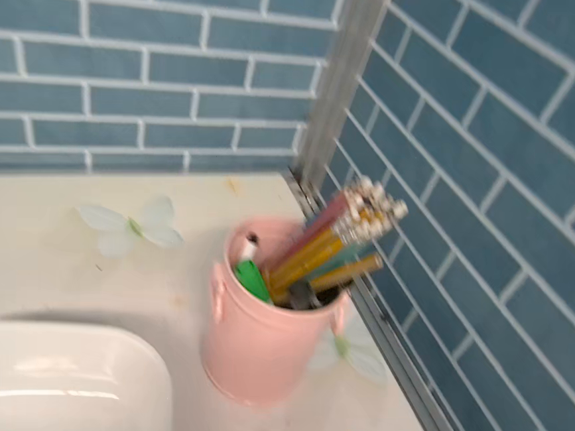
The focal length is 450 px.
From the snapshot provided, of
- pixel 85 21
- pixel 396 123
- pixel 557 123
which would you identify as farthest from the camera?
pixel 396 123

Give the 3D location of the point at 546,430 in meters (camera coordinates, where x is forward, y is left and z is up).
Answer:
(0.363, -0.199, -0.158)

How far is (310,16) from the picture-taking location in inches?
20.26

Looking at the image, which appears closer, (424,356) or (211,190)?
(424,356)

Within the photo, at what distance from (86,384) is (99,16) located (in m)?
0.33

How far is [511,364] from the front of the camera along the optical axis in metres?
0.39

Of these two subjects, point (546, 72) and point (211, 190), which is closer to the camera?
point (546, 72)

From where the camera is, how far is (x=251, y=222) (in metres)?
0.35

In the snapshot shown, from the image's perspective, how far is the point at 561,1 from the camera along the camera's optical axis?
0.37m

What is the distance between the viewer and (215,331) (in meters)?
0.34

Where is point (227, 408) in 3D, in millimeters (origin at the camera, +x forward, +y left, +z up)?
(351, 50, -148)

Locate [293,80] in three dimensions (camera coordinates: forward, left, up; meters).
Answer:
(0.556, -0.003, 0.148)

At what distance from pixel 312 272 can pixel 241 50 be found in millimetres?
298

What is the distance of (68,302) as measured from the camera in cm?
38.1

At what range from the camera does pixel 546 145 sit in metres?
0.38

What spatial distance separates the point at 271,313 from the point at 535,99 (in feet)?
0.87

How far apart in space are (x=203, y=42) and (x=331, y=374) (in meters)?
0.35

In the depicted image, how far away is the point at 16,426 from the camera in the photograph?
0.28 m

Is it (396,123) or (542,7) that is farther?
(396,123)

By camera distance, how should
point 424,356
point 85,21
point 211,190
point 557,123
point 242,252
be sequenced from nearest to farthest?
point 242,252 → point 557,123 → point 85,21 → point 424,356 → point 211,190

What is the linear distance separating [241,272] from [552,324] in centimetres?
24.4

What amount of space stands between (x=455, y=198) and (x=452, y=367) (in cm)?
15.2

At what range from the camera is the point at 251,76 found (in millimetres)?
532
